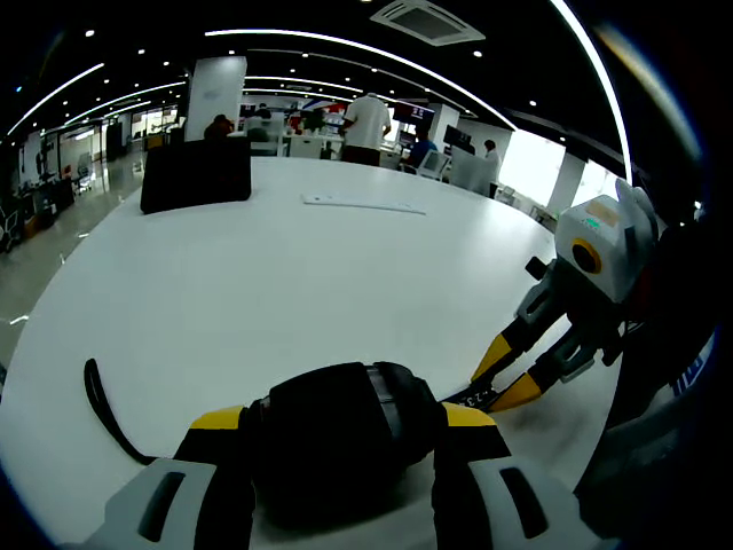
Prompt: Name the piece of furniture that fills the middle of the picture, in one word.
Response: Table

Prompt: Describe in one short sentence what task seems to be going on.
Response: Two grippers are handling a black object with a strap and a dark strip with white numbers on it.

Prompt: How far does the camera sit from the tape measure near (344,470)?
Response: 6.2 cm

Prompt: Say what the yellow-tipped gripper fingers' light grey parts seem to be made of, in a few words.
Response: Hard plastic

